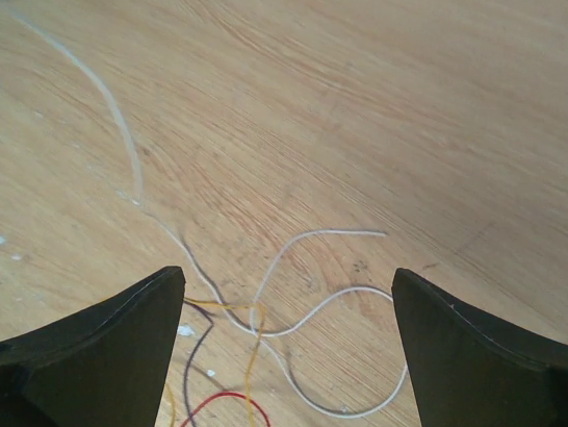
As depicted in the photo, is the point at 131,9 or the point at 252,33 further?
the point at 131,9

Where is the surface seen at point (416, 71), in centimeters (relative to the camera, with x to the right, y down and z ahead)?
(9.5, -10.2, 29.2)

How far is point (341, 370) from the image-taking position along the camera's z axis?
0.840 ft

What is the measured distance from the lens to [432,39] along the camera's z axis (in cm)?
29.5

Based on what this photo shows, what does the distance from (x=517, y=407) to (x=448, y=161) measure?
0.23 metres

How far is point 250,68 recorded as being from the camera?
0.33 metres

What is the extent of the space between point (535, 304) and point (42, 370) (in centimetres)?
25.9

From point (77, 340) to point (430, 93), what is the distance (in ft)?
0.89

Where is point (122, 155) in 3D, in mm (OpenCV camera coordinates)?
(-129, -46, 333)

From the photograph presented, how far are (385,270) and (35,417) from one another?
22.4 cm

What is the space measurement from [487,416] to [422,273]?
0.632 feet

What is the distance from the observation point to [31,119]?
36.4cm

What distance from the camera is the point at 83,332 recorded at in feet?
0.28

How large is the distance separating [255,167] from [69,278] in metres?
0.17

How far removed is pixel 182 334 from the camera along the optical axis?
0.29 m

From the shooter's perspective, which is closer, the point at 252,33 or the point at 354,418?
the point at 354,418

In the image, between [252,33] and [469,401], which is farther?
[252,33]

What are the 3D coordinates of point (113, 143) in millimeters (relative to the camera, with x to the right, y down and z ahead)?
(-138, -57, 338)

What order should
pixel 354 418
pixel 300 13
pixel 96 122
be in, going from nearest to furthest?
1. pixel 354 418
2. pixel 300 13
3. pixel 96 122

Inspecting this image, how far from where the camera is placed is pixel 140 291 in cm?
11.6

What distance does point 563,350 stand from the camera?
0.241 feet

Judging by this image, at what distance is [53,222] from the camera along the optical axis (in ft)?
1.09

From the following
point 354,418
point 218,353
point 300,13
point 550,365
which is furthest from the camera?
point 300,13
